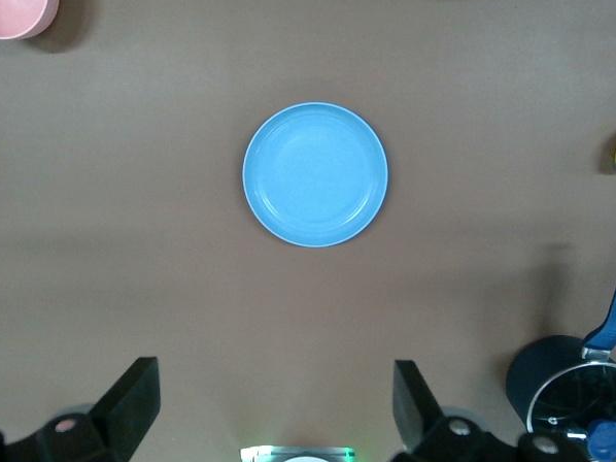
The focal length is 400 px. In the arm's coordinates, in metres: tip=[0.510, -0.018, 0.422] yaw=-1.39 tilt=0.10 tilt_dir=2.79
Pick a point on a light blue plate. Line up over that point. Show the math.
Light blue plate: at (316, 173)
Where the gripper would land: (311, 206)
Error right in the picture ≈ 0.008 m
Error up in the picture ≈ 0.046 m
Picture right, in the arm's axes = (cos(yaw), sin(yaw)) = (cos(-1.39), sin(-1.39)) = (0.180, -0.984)
Picture up, in the arm's axes = (-sin(yaw), cos(yaw)) = (0.984, 0.180)
Move = error right · picture right + error up · picture up = 0.008 · (0.180, -0.984) + 0.046 · (0.984, 0.180) = (0.047, 0.000) m
Goal = tip + move = (0.510, -0.018) + (0.047, 0.000) = (0.557, -0.018) m
Distance to move = √(0.047² + 0.000²) = 0.047 m
Lined up to begin with (within 0.02 m)? 0.047 ≥ 0.02, so no
